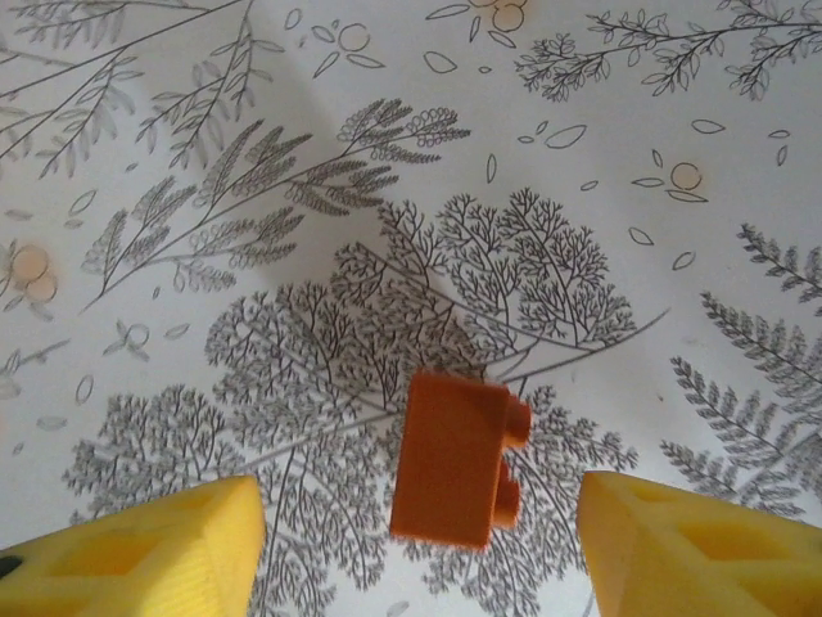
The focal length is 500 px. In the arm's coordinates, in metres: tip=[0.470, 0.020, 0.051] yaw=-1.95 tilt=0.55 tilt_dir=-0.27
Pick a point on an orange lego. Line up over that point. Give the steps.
Orange lego: at (448, 455)
Where the gripper would land: (421, 496)
Offset right in the picture ≈ 0.006 m
Offset up in the picture ≈ 0.008 m
Picture right, in the arm's axes = (cos(yaw), sin(yaw)) = (cos(-1.95), sin(-1.95)) = (-0.370, -0.929)
Picture up, in the arm's axes = (-sin(yaw), cos(yaw)) = (0.929, -0.370)
Move = offset right × picture right + offset up × picture up = 0.006 × (-0.370, -0.929) + 0.008 × (0.929, -0.370) = (0.005, -0.009) m
Target = tip + move = (0.470, 0.020) + (0.005, -0.009) = (0.475, 0.011) m
Distance to move = √(0.005² + (-0.009)²) = 0.010 m
Lined up to begin with (within 0.02 m)? 0.010 < 0.02, so yes
